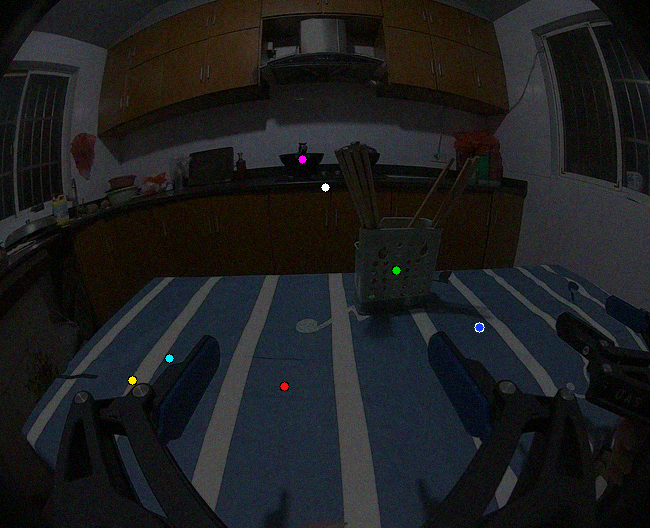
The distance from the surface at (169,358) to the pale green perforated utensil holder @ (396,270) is 37 cm.
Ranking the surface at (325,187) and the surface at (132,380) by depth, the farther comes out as the surface at (325,187).
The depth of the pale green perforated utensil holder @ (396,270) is 38 cm.
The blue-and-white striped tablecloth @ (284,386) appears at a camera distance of 26 cm.
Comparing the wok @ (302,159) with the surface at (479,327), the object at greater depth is the wok @ (302,159).
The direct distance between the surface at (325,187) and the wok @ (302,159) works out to 29 cm.
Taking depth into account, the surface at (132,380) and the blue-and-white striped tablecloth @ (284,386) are 21 cm apart.
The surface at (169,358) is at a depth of 29 cm.
